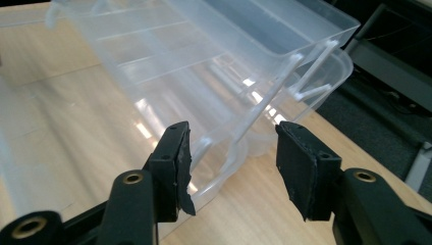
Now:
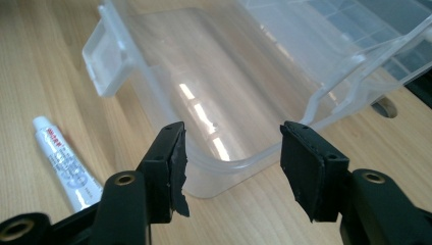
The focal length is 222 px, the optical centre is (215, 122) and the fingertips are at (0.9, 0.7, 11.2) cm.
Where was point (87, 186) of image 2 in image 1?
out of view
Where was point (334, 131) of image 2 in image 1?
[249, 170]
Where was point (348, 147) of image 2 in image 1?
[263, 185]
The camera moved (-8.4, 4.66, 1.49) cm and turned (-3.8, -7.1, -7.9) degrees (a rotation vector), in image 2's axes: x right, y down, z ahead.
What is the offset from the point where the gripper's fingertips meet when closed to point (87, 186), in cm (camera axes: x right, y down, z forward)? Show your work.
In image 1: out of view, so can't triangulate
Depth by eye ≈ 19.8 cm
Right of the camera = (x − centre x) × depth ÷ focal length = (87 − 215) × 19.8 ÷ 222 = -11.4 cm
Down from the camera = (y − centre y) × depth ÷ focal length = (186 − 122) × 19.8 ÷ 222 = 5.7 cm
Offset = (right, down, depth) − fingertips = (-11.4, 5.7, 19.8) − (0.9, 0.7, 11.2) = (-12.3, 5.0, 8.6) cm
Would the fingertips close on that exact spot? no
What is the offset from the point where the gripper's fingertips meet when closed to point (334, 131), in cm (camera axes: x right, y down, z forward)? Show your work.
In image 1: (249, 170)
Lens distortion: small
Corrected for the turn = (249, 170) rotated by (3.8, 7.1, 7.9) degrees = (271, 162)
Disparity in x = 271 − 334 = -63 px
Pixels from centre = 271 − 215 = 56 px
Depth = (focal length × move right − pixels from centre × move ahead) ÷ disparity = (222 × (-8.4) − 56 × 1.49) ÷ (-63) = (-1864.8 − 83.44) ÷ (-63) = -1948.24 ÷ (-63) = 30.9 cm
Right of the camera = (x − centre x) × depth ÷ focal length = (334 − 215) × 30.9 ÷ 222 = 16.6 cm
Down from the camera = (y − centre y) × depth ÷ focal length = (131 − 122) × 30.9 ÷ 222 = 1.3 cm
Offset = (right, down, depth) − fingertips = (16.6, 1.3, 30.9) − (0.9, 0.7, 11.2) = (15.7, 0.6, 19.7) cm
Would the fingertips close on that exact spot? no
